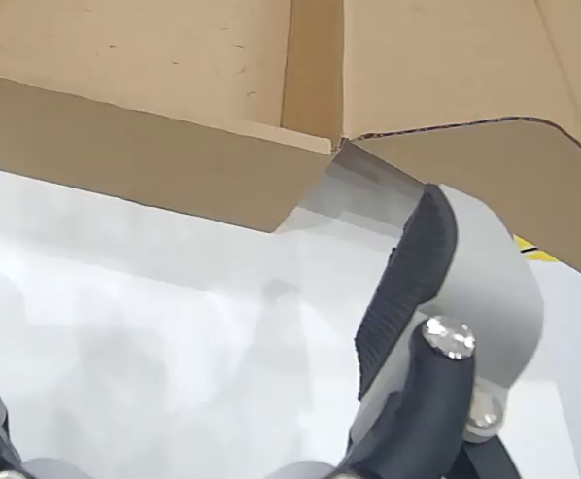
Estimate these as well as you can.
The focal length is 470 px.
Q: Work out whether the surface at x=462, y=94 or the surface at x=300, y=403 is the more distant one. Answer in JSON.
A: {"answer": "surface at x=462, y=94"}
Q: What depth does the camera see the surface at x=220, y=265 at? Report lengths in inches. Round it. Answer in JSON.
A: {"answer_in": 8}
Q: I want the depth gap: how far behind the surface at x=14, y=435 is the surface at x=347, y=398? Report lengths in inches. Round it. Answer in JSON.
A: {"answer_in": 2}
